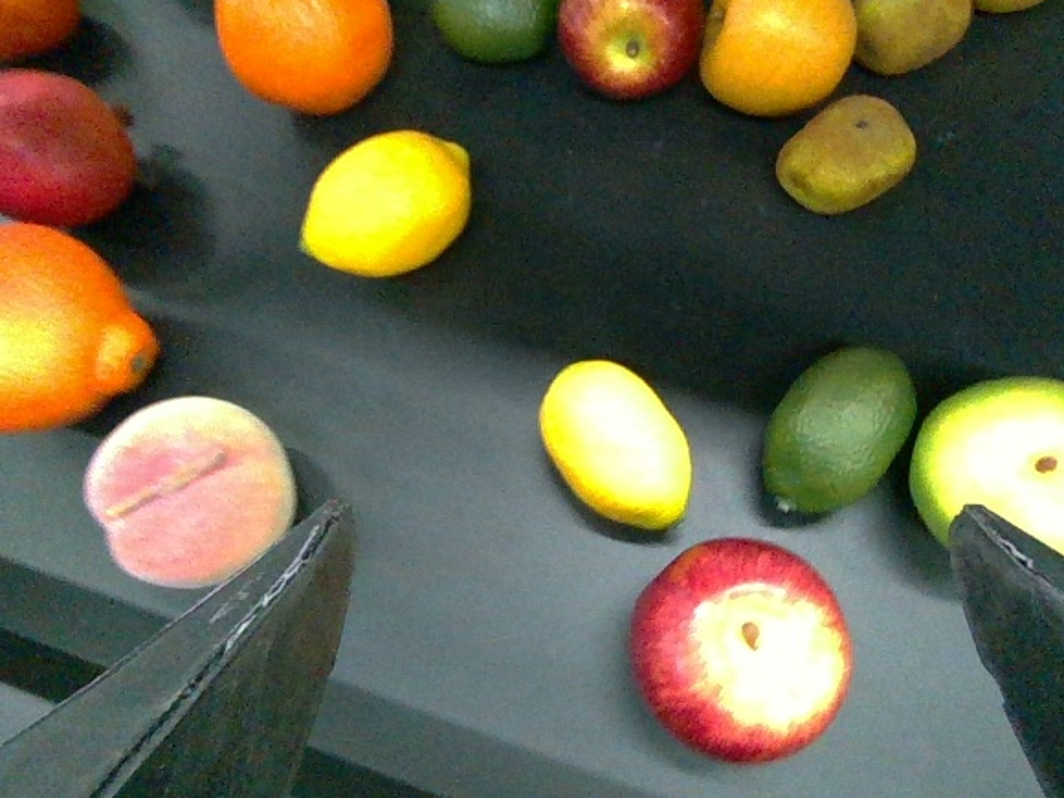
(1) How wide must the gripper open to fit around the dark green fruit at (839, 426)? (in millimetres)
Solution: It's about 54 mm across.
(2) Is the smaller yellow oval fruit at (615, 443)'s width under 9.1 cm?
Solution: yes
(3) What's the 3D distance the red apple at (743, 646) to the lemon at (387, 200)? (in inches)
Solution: They're about 9.8 in apart.
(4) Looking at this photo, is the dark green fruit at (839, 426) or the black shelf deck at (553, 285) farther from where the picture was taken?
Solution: That would be the black shelf deck.
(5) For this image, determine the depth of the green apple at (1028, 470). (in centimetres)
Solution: Its depth is about 29.5 cm.
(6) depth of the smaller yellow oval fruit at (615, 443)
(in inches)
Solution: The depth is 12.5 in.
